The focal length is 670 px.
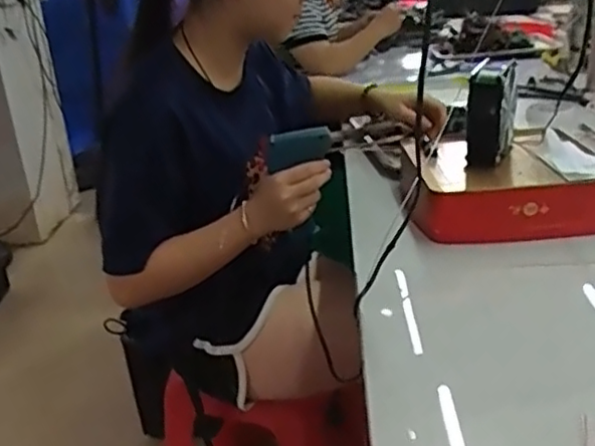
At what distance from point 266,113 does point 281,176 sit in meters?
0.168

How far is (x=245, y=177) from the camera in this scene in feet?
3.090

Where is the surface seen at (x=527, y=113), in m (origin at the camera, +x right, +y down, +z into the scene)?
(0.407, -0.195, 1.199)

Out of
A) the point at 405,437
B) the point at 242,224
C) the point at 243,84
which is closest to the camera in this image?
the point at 405,437

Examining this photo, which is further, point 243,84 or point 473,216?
point 243,84

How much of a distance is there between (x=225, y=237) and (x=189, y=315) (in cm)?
21.5

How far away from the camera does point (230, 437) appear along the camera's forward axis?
146.0 cm

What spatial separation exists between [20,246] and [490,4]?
2.021 metres

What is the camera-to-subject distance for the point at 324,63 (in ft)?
5.432

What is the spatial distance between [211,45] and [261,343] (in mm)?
431

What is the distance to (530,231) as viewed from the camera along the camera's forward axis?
2.617ft

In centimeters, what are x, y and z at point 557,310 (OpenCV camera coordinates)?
(25.1, 8.5, 65.3)

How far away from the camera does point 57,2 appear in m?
2.503

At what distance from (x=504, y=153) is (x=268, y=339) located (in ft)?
1.380

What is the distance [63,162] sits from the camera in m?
2.585

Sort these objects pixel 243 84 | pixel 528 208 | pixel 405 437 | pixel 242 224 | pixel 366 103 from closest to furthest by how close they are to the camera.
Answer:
pixel 405 437 < pixel 528 208 < pixel 242 224 < pixel 243 84 < pixel 366 103

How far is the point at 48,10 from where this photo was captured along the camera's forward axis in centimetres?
246.8

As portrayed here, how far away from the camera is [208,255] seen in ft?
2.898

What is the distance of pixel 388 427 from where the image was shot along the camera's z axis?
1.695 feet

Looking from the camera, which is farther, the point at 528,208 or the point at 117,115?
the point at 117,115

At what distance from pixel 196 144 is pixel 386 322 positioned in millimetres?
410

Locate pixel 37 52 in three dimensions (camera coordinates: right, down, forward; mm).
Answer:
(-888, -582, 2273)

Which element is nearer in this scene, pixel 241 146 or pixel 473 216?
pixel 473 216
